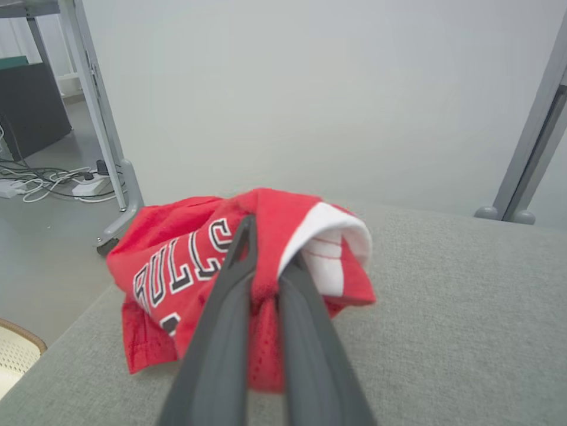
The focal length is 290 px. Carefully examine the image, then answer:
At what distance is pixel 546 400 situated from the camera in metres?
0.184

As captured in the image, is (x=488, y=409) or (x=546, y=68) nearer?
(x=488, y=409)

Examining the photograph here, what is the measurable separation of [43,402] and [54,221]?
40.71 inches

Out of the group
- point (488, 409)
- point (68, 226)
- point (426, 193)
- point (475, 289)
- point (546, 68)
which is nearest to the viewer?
point (488, 409)

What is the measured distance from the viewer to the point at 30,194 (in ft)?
3.748

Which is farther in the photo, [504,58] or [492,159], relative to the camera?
[492,159]

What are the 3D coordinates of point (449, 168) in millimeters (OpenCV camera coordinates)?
(299, -81, 526)

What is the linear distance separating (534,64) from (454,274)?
0.367 metres

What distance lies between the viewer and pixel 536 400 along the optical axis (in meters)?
0.185

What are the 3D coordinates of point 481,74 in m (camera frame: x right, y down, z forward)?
(0.301, -0.210, 0.434)

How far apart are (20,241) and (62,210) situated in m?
0.177

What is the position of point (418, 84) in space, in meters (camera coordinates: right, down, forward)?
(0.217, -0.207, 0.462)

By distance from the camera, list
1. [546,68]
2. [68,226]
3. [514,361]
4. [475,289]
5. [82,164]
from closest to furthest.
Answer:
[514,361] < [475,289] < [546,68] < [68,226] < [82,164]

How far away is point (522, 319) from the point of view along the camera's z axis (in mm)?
238

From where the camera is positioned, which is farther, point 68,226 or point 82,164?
point 82,164

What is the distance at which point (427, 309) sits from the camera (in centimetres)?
24.8

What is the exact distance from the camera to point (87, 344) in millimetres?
229

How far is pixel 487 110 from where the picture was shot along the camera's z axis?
0.460 meters

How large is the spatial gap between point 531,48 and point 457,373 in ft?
1.529

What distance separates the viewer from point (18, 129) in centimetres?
133.3

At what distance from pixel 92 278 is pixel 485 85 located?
3.256 ft

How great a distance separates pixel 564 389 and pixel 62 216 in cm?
129.2

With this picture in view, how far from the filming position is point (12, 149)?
1.324 m
